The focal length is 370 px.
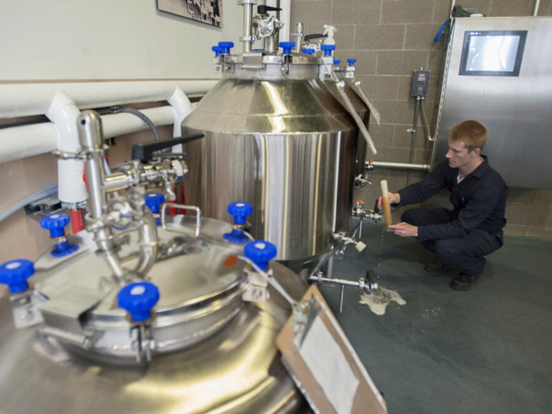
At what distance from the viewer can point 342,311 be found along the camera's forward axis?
192cm

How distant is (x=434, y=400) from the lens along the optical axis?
139 centimetres

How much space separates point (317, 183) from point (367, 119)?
1.08m

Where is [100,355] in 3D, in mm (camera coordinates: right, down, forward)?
(-257, 216, 528)

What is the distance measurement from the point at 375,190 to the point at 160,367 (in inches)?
112

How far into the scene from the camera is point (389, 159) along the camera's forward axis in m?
3.04

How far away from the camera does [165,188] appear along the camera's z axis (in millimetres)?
689

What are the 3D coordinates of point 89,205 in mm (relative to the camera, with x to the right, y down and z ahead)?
(-316, -3, 608)

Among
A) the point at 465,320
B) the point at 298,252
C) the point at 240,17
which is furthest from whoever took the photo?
the point at 240,17

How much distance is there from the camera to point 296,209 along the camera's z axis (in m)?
1.13

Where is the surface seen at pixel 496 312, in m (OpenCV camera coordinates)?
(1.12, 0.54, 1.94)

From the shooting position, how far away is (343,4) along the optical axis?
9.26 ft

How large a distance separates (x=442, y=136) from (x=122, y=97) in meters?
2.21

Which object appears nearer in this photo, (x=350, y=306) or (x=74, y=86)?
(x=74, y=86)

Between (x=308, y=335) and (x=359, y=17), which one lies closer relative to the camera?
(x=308, y=335)

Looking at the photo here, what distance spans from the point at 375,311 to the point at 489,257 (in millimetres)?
1157

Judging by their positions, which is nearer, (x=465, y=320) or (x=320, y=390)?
(x=320, y=390)

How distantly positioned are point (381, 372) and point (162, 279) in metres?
1.24

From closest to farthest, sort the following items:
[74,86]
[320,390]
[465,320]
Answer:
[320,390], [74,86], [465,320]

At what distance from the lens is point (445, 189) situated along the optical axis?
2.95m

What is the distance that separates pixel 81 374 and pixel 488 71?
9.09 feet

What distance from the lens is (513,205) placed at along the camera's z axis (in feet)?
9.57

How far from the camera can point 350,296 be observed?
6.72 feet
